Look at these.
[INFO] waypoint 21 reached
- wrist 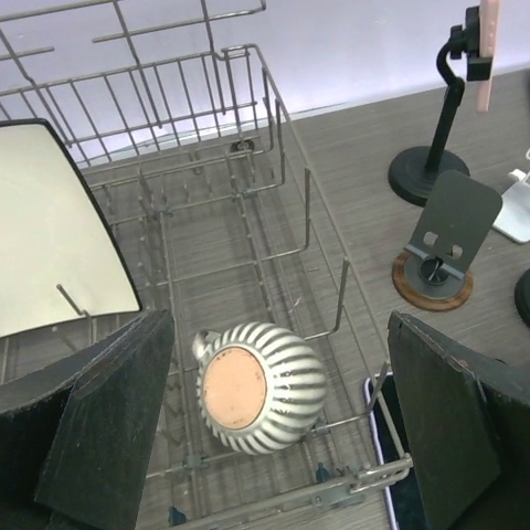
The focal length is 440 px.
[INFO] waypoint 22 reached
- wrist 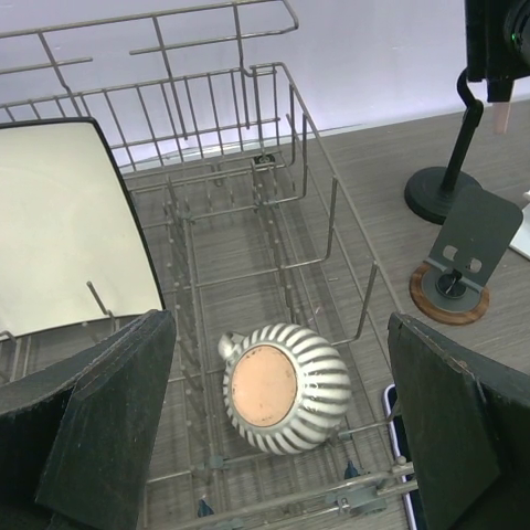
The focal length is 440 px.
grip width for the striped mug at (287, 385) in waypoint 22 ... 9.6 centimetres
